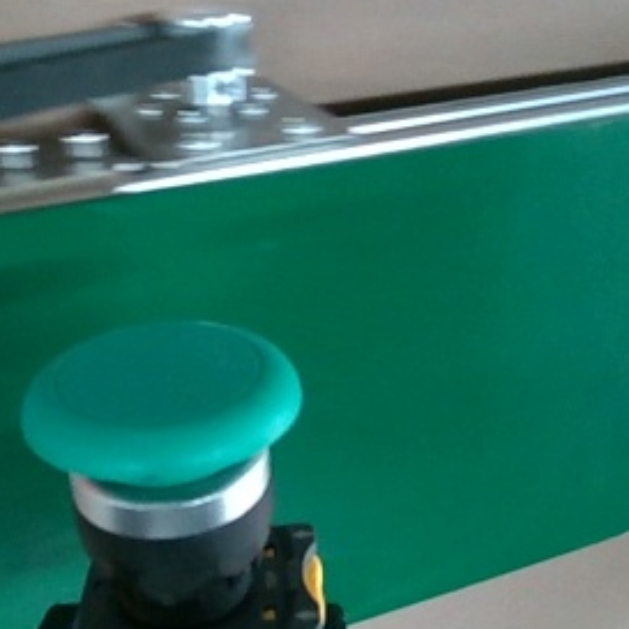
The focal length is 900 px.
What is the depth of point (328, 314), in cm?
21.9
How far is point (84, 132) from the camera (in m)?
0.196
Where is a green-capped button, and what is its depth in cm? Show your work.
Location: (160, 404)
Opposite edges: (24, 403), (298, 403)
Size in pixels = 298 - 24 = 274 px
Physical size: about 3.7 cm
Depth = focal length * physical size / size in pixels = 900 * 3.7 / 274 = 12.2 cm
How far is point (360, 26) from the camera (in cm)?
26.6
